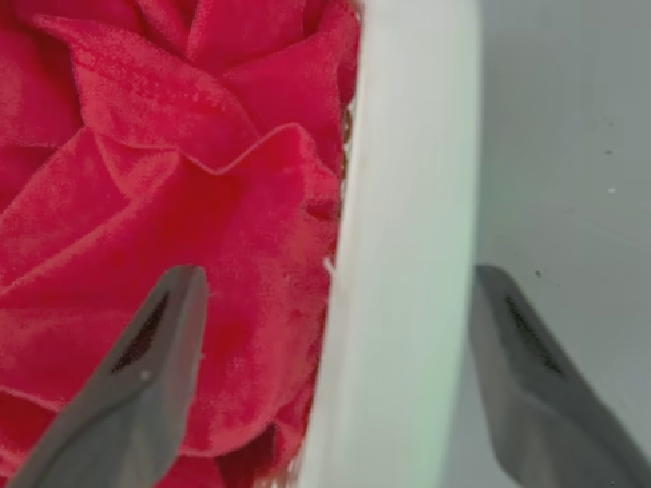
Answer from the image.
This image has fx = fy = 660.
How far back from the lens is the surface at (547, 199)? In centimetres, please. Digits only.
=> 22.5
Find the distance between the surface at (142, 80) and the camera. In centimetres, please. Digits only.
=> 16.4
Let me know the depth of the surface at (50, 131). In centimetres, please. Digits only.
=> 17.3
How far into the scene is the surface at (66, 23), counting from the camera? In centimetres, please. Digits only.
=> 16.5
Which is nearer to the camera, would you say: the surface at (631, 342) or the surface at (14, 233)?
=> surface at (14, 233)
Depth reading at the surface at (62, 270)? In centimetres, please. Digits only.
=> 15.3
